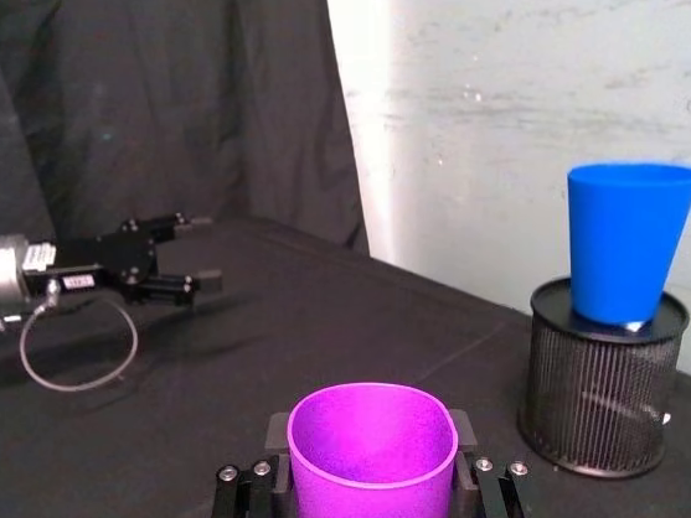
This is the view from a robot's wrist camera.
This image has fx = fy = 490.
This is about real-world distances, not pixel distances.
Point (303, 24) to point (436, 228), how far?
44.9 centimetres
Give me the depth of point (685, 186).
24.1 centimetres
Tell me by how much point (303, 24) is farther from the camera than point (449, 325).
39.3 centimetres
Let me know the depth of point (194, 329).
51.5 centimetres
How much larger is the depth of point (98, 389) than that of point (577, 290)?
13.1 centimetres
